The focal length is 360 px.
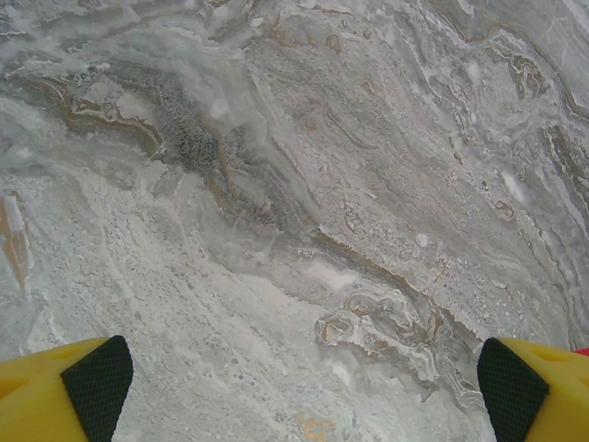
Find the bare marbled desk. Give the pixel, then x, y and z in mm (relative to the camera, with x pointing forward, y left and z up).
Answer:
(276, 184), at (246, 15, 25)

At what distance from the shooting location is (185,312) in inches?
8.42

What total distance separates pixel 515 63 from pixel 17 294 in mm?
438

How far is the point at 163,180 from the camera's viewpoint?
0.22 metres

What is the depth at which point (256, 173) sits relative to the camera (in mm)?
243

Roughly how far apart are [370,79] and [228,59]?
0.368 feet

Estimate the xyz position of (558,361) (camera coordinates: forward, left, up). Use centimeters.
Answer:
(7.4, -5.4, -2.9)

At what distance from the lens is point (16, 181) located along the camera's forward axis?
0.20m

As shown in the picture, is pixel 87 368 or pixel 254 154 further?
pixel 254 154

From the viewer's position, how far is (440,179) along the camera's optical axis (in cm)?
29.4

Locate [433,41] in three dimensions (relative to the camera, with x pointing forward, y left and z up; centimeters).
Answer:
(31.6, -11.9, 15.9)

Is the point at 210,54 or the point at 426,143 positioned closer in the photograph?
the point at 210,54

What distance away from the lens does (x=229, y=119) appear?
0.795 ft

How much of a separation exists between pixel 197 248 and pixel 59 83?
127 millimetres

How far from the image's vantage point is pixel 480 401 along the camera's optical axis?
0.27 meters

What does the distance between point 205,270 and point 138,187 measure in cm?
6.4

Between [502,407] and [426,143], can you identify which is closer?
[502,407]

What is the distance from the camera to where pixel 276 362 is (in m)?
0.23
